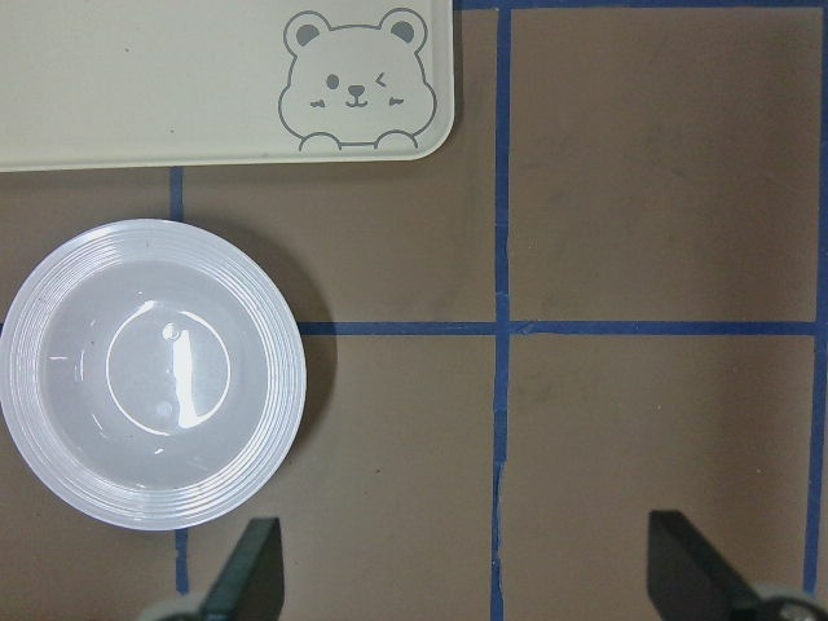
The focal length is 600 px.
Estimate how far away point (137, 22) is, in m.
0.436
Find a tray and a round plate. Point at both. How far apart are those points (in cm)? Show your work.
Tray: at (117, 83), depth ≈ 43.9 cm
Round plate: at (153, 359), depth ≈ 44.7 cm
Offset in the image plane ≈ 20.5 cm
Depth offset = 44.7 − 43.9 = 0.8 cm
Total distance = √(offset in the image plane² + depth offset²) = √(20.5² + 0.8²) = 20.5 cm
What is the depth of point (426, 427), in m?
0.453
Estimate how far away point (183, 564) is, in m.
0.464
